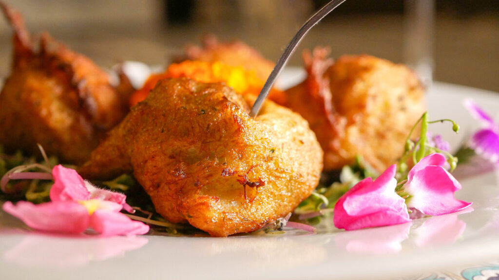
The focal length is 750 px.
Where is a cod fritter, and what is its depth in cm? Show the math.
Pixel: (212, 156)
Edge pixels: (103, 142), (318, 174)
Size in pixels = √((318 - 103)² + (174 - 142)²) = 217 px
True size ≈ 5.7 cm
Depth = focal length × true size / size in pixels = 750 × 5.7 / 217 = 19.7 cm
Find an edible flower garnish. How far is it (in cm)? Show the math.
Pixel: (408, 190)
Edge pixels: (336, 226), (454, 157)
Size in pixels = √((454 - 336)² + (226 - 157)²) = 137 px
True size ≈ 3.6 cm
Depth = focal length × true size / size in pixels = 750 × 3.6 / 137 = 19.7 cm
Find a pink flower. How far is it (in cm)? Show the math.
Pixel: (371, 204)
Edge pixels: (333, 218), (398, 195)
Size in pixels = √((398 - 333)² + (218 - 195)²) = 69 px
True size ≈ 1.8 cm
Depth = focal length × true size / size in pixels = 750 × 1.8 / 69 = 19.6 cm
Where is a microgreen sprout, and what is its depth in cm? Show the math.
Pixel: (423, 146)
Edge pixels: (396, 172), (452, 120)
Size in pixels = √((452 - 396)² + (172 - 120)²) = 76 px
True size ≈ 2.2 cm
Depth = focal length × true size / size in pixels = 750 × 2.2 / 76 = 21.7 cm
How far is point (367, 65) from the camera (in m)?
0.257
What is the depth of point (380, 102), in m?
0.249
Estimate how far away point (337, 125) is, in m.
0.243
